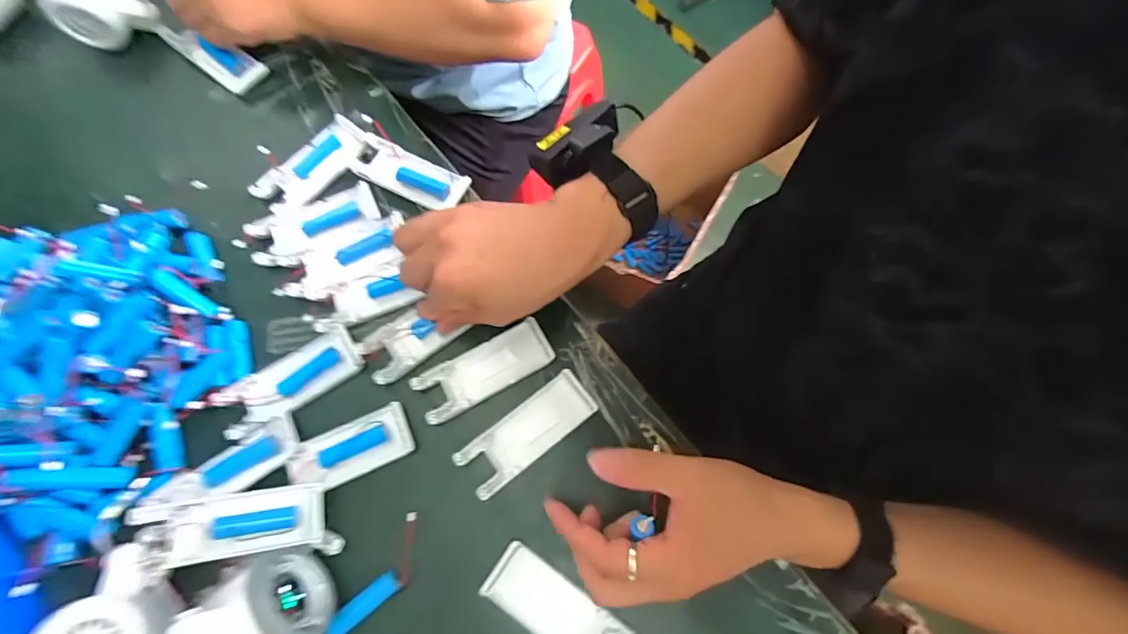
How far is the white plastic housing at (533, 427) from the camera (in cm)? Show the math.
Edges: (474, 494), (594, 400)
Actual span: about 11.2 cm
Span in pixels = sqrt((594 - 474)^2 + (494 - 400)^2) = 152 px
Focal length: about 490 px
Distance = focal length * actual span / span in pixels = 490 * 11.2 / 152 = 36.1 cm
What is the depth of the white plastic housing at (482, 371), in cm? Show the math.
Edges: (425, 415), (552, 348)
Actual span: about 11.0 cm
Span in pixels = sqrt((552 - 425)^2 + (415 - 348)^2) = 144 px
Distance = focal length * actual span / span in pixels = 490 * 11.0 / 144 = 37.4 cm
